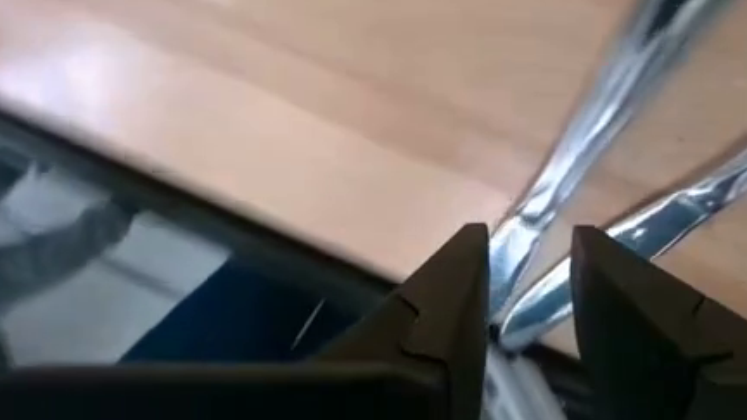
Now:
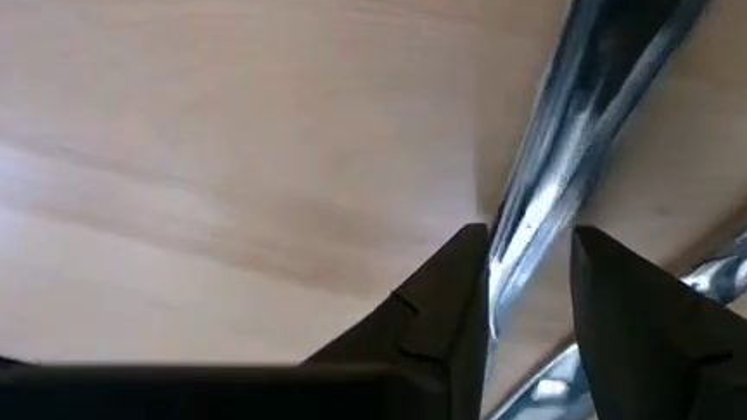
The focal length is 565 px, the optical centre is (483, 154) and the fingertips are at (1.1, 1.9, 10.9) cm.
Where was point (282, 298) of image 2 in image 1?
[402, 168]
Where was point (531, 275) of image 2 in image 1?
[583, 176]
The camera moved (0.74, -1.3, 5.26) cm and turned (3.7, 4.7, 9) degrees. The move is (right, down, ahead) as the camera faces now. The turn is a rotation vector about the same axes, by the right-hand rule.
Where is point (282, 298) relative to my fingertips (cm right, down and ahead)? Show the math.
Match in image 1: (402, 168)
Lens distortion: small
Corrected for the turn = (402, 168) rotated by (-3.7, -4.7, -9) degrees = (360, 221)
Shift in x = 360 − 282 = 78 px
Pixels from centre = 360 − 483 = -123 px
Depth = (focal length × move right − pixels from centre × move ahead) / shift = (565 × 0.74 − (-123) × 5.26) / 78 = (418.1 − (-646.98)) / 78 = 1065.08 / 78 = 13.7 cm
Right of the camera = (x − centre x) × depth / focal length = (282 − 483) × 13.7 / 565 = -4.9 cm
Down from the camera = (y − centre y) × depth / focal length = (298 − 154) × 13.7 / 565 = 3.5 cm
Offset = (right, down, depth) − fingertips = (-4.9, 3.5, 13.7) − (1.1, 1.9, 10.9) = (-6.0, 1.6, 2.8) cm
Would closing now pinch that exact spot? no
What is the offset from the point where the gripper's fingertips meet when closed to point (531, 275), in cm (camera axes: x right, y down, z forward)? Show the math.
Match in image 1: (583, 176)
Lens distortion: small
Corrected for the turn = (583, 176) rotated by (-3.7, -4.7, -9) degrees = (541, 200)
Shift in y = 200 − 275 = -75 px
Pixels from centre = 200 − 154 = 46 px
Depth = (focal length × move down − pixels from centre × move ahead) / shift = (565 × (-1.3) − 46 × 5.26) / (-75) = (-734.5 − 241.96) / (-75) = -976.46 / (-75) = 13.0 cm
Right of the camera = (x − centre x) × depth / focal length = (531 − 483) × 13.0 / 565 = 1.1 cm
Down from the camera = (y − centre y) × depth / focal length = (275 − 154) × 13.0 / 565 = 2.8 cm
Offset = (right, down, depth) − fingertips = (1.1, 2.8, 13.0) − (1.1, 1.9, 10.9) = (0.0, 0.9, 2.1) cm
Would closing now pinch that exact spot? no
